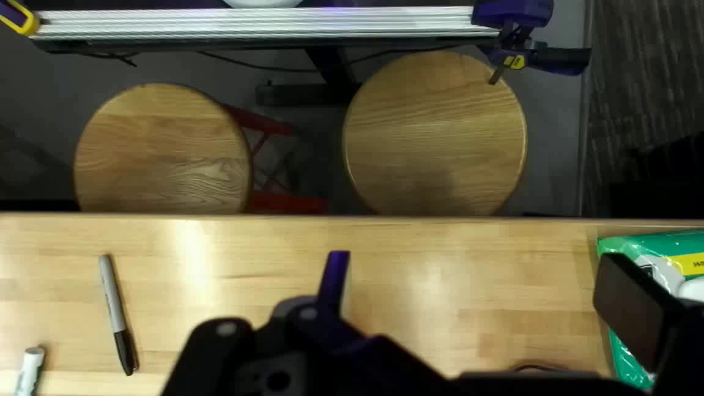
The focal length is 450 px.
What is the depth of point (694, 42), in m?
1.43
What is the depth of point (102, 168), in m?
0.83
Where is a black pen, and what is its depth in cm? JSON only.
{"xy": [123, 338], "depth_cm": 49.1}
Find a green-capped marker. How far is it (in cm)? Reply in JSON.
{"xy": [33, 354], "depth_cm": 49.1}
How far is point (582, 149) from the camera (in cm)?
145.4
